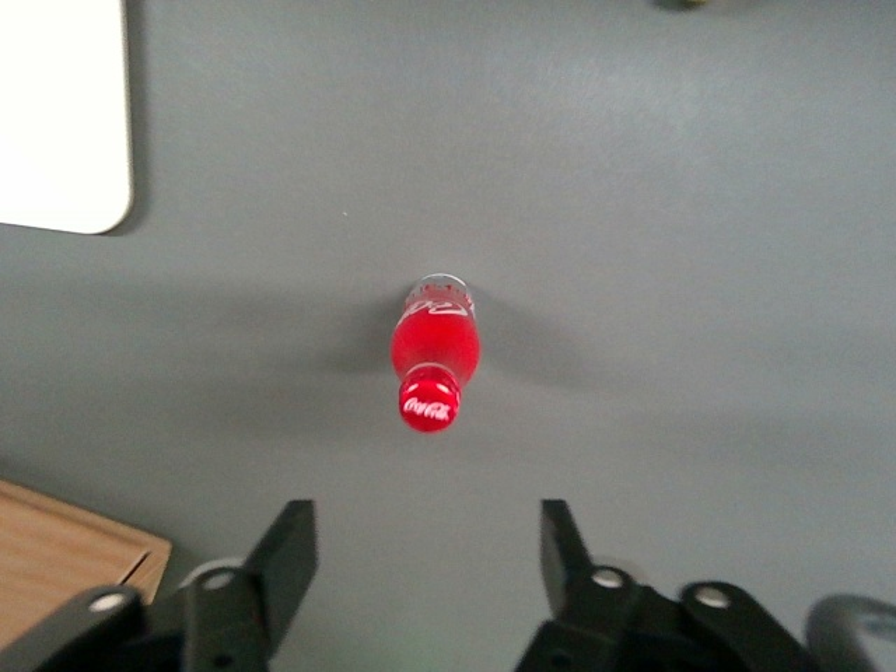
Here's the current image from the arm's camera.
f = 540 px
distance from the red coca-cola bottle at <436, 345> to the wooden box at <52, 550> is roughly 375 mm
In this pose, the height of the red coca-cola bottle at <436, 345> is 189 mm.
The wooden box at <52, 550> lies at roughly 417 mm from the camera.
